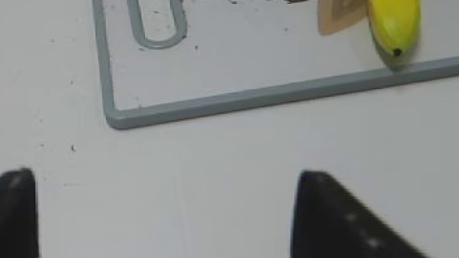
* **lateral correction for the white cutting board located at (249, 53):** right
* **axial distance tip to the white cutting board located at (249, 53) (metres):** 0.309
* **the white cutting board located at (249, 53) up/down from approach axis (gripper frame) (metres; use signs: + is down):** 0.084
